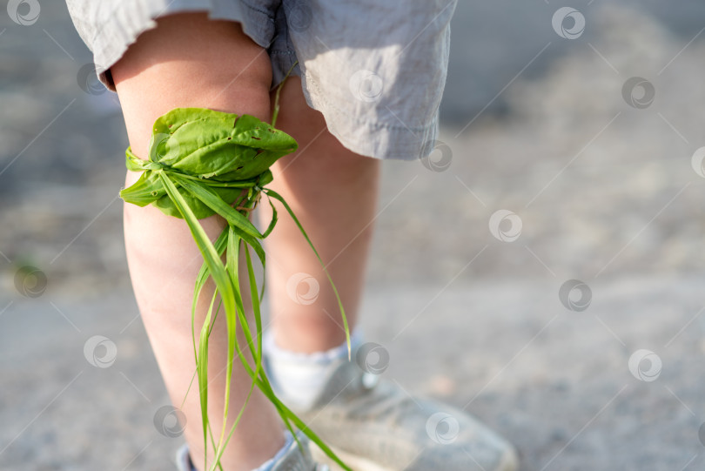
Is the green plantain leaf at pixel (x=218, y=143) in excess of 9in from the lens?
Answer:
yes
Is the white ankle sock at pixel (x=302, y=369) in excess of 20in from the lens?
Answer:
yes
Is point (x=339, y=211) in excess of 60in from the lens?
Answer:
no
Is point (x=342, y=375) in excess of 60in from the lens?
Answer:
no
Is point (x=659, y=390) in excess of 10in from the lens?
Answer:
yes
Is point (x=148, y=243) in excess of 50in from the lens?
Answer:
no
